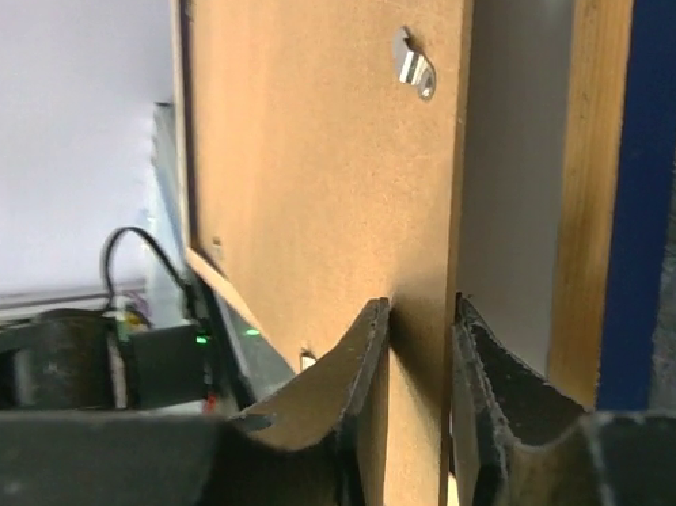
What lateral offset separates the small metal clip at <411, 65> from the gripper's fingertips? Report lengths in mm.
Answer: Left by 2mm.
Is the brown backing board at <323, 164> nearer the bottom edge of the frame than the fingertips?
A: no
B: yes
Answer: A
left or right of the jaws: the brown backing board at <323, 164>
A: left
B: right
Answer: A
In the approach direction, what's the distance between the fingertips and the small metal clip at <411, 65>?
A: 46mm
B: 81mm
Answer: A
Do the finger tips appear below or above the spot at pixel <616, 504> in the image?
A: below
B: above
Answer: B
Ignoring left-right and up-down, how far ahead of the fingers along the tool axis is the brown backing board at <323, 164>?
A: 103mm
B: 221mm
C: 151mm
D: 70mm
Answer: D
